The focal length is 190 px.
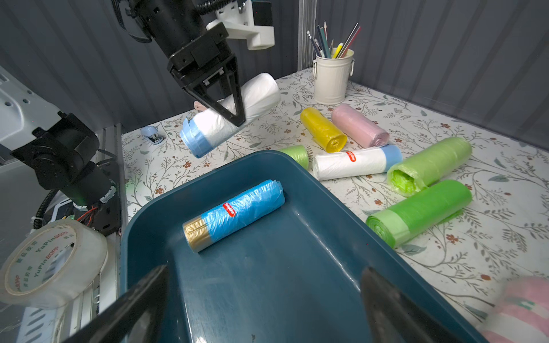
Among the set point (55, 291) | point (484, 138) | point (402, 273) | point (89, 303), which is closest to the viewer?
point (402, 273)

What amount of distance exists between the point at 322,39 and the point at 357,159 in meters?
0.320

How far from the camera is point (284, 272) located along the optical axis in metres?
0.252

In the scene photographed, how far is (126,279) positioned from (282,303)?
0.566ft

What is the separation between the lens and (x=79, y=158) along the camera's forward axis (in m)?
0.309

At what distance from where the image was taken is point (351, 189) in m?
0.342

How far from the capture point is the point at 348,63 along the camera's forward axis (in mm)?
496

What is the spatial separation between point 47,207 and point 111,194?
0.388 ft

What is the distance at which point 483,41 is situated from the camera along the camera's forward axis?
1.288ft

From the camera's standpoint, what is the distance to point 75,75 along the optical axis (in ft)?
1.688

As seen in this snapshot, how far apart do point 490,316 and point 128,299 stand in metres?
0.313

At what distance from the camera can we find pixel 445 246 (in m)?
0.262

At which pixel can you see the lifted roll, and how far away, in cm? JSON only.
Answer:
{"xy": [255, 99], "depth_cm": 26.0}

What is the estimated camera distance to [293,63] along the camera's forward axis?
812mm

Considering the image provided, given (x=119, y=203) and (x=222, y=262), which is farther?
(x=119, y=203)

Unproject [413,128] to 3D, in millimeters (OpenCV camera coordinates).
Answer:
(341, -87, 444)

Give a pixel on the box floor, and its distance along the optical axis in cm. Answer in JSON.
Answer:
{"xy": [268, 282], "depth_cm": 24.6}

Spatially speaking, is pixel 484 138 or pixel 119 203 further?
pixel 484 138

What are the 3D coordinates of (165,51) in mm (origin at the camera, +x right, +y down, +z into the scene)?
(-109, -118, 208)
